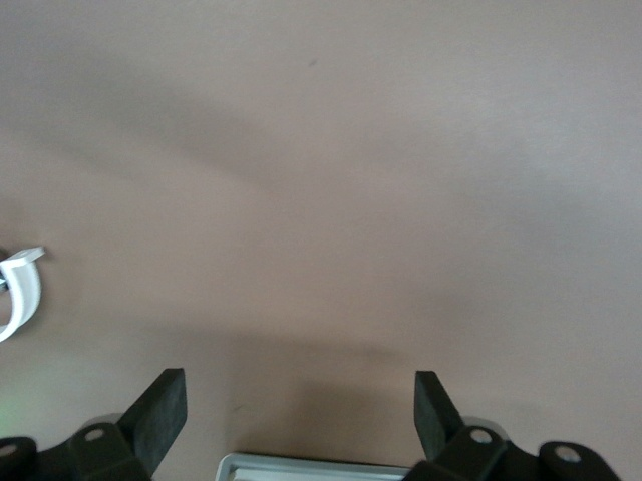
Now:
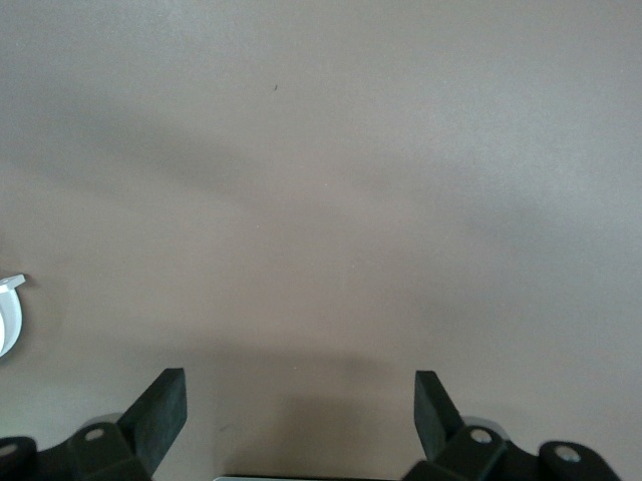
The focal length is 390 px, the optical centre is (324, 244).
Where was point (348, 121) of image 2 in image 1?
[389, 103]
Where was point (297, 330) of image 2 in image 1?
[318, 317]
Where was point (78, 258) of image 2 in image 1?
[97, 233]
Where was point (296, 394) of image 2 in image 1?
[312, 380]
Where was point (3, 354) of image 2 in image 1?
[21, 324]
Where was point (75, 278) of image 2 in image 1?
[93, 253]
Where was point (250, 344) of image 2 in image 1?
[269, 328]
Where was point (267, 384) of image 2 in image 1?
[284, 368]
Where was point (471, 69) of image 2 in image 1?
[530, 51]
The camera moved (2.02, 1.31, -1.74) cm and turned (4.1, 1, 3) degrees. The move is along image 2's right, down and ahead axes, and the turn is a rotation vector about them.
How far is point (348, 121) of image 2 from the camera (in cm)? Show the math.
In image 1: (389, 103)
Lens distortion: small
Without the rotation = (389, 103) rotated by (-4.1, -1, -3) degrees = (374, 131)
Parallax in x = 374 - 348 = 26 px
Pixels from centre = 374 - 324 = 50 px
Depth = (focal length * move right - pixels from centre * move ahead) / parallax = (390 * 2.02 - 50 * (-1.74)) / 26 = (787.8 - (-87)) / 26 = 874.8 / 26 = 33.6 cm
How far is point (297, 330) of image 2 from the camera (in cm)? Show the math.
In image 1: (318, 317)
Lens distortion: small
Without the rotation = (318, 317) rotated by (-4.1, -1, -3) degrees = (316, 347)
Parallax in x = 316 - 297 = 19 px
Pixels from centre = 316 - 324 = -8 px
Depth = (focal length * move right - pixels from centre * move ahead) / parallax = (390 * 2.02 - (-8) * (-1.74)) / 19 = (787.8 - 13.92) / 19 = 773.88 / 19 = 40.7 cm
